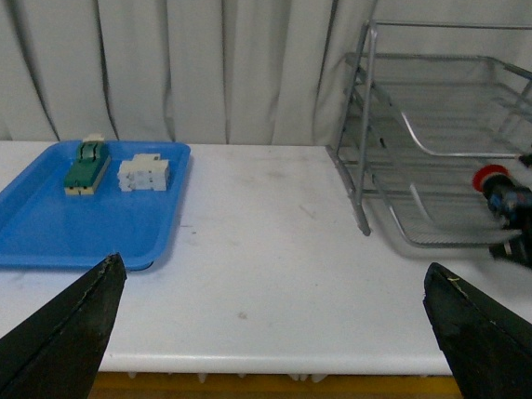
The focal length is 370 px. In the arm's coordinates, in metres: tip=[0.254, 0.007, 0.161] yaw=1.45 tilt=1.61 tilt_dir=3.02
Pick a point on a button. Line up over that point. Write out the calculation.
Button: pixel (482, 176)
Going straight down, the gripper lands: below the picture
Error right in the picture: about 0.294 m
Error up in the picture: about 0.314 m
Picture right, in the arm's axes = (cos(yaw), sin(yaw)) = (cos(1.45), sin(1.45)) = (0.121, 0.993)
Picture up, in the arm's axes = (-sin(yaw), cos(yaw)) = (-0.993, 0.121)
Move = error right * picture right + error up * picture up = 0.294 * (0.121, 0.993) + 0.314 * (-0.993, 0.121) = (-0.276, 0.330) m
Goal = tip + move = (0.254, 0.007) + (-0.276, 0.330) = (-0.022, 0.337) m
Distance to move = sqrt((-0.276)^2 + 0.330^2) = 0.430 m
Already lined up (within 0.02 m)? 0.430 >= 0.02, so no
